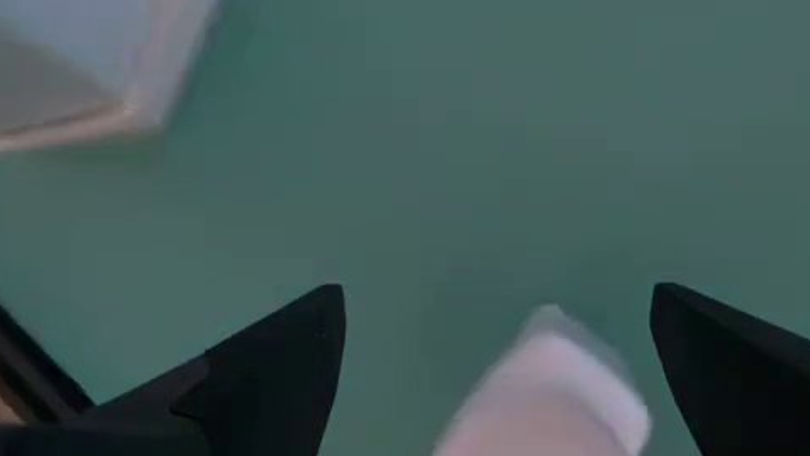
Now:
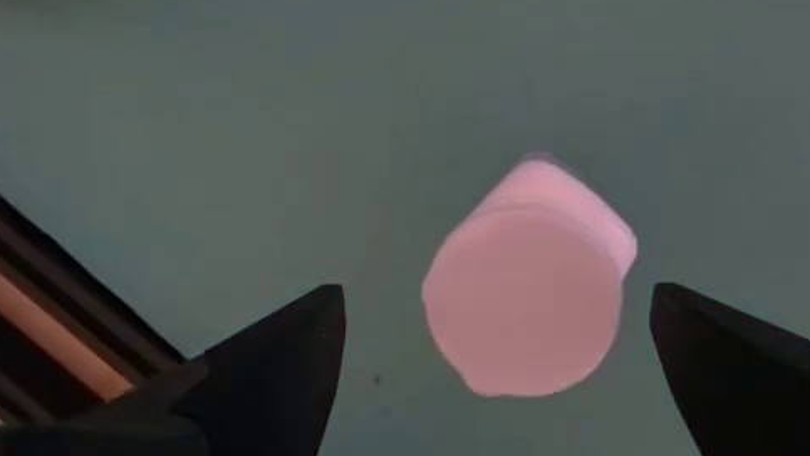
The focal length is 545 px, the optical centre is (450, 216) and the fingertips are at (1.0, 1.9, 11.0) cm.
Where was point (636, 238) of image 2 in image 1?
[649, 412]
